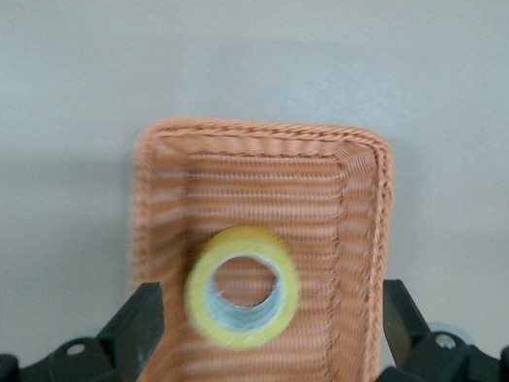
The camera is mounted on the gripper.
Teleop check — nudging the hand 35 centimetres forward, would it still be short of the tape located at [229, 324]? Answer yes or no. No.
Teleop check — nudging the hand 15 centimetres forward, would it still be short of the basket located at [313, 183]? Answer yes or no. Yes.
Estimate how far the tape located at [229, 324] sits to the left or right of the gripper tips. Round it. 6 centimetres left.
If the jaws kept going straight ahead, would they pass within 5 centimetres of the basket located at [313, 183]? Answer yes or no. Yes.
